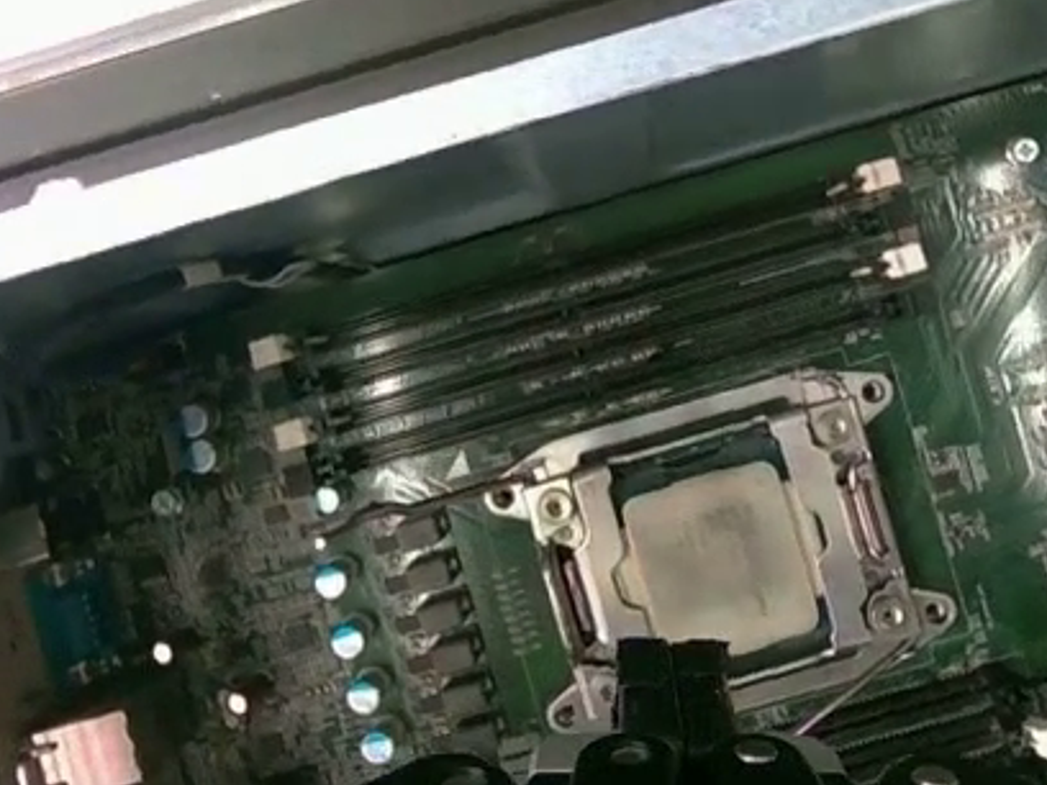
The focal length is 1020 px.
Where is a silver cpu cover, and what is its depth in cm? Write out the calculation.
Pixel: (727, 519)
Edges: (556, 602), (884, 508)
Span in the image = sqrt((884 - 556)^2 + (602 - 508)^2) = 341 px
Real span: about 8.2 cm
Distance = focal length * real span / span in the image = 1020 * 8.2 / 341 = 24.5 cm
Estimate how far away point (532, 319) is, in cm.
25.0
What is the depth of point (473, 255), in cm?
25.1
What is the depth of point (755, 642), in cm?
24.0
